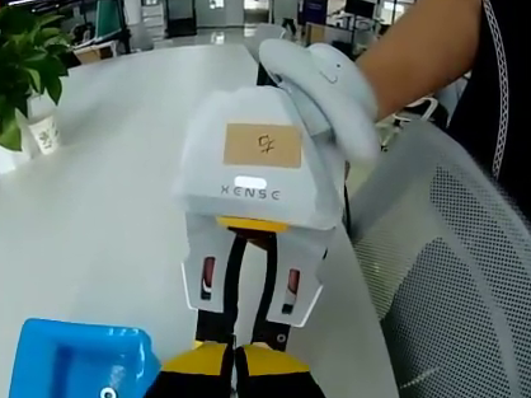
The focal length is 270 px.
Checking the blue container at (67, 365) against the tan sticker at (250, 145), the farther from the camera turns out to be the blue container.
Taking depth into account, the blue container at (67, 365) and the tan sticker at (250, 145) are 0.249 meters apart.
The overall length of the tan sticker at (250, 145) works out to 0.025 meters.
